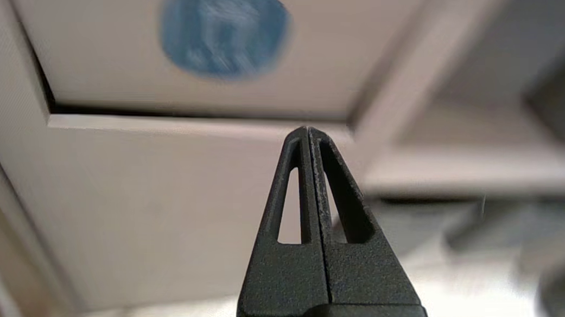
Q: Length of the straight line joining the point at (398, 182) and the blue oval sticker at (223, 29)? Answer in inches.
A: That's roughly 14.3 inches.
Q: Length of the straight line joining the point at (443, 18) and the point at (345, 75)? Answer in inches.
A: That's roughly 3.7 inches.
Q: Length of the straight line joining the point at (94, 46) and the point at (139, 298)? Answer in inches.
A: That's roughly 23.9 inches.
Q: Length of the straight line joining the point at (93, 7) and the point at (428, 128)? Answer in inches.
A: That's roughly 21.1 inches.
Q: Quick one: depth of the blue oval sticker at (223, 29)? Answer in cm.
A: It's roughly 27.1 centimetres from the lens.
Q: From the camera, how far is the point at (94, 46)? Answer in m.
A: Maybe 0.266 metres.
